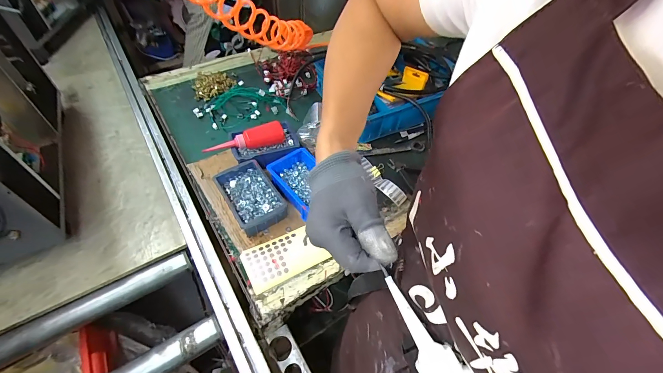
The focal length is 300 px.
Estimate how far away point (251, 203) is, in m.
0.573
